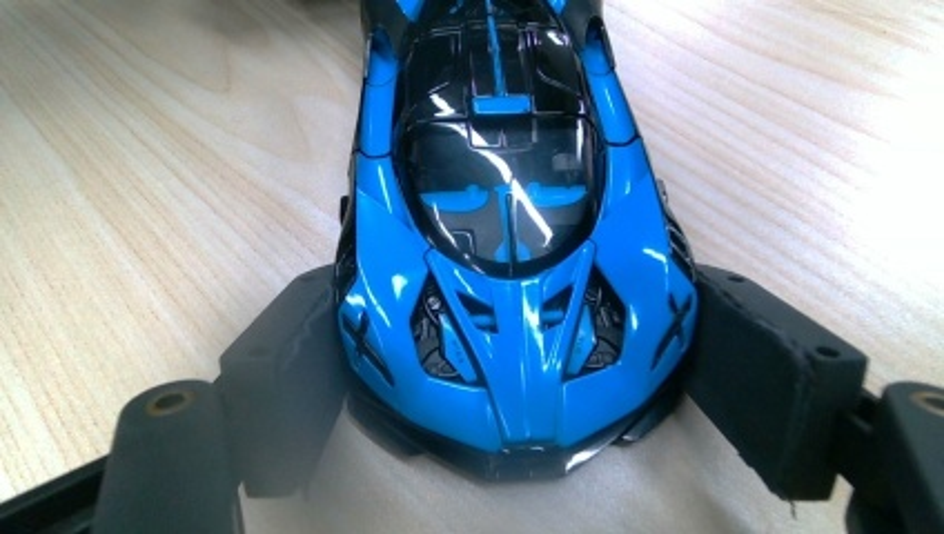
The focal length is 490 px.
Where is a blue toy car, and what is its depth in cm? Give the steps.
Pixel: (515, 268)
Edge pixels: (341, 239), (684, 239)
Apparent size = 684 - 341 = 343 px
Actual size ≈ 5.9 cm
Depth = focal length · actual size / apparent size = 490 · 5.9 / 343 = 8.4 cm
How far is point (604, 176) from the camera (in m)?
0.086
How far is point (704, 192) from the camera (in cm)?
12.9
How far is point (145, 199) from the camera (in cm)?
12.9
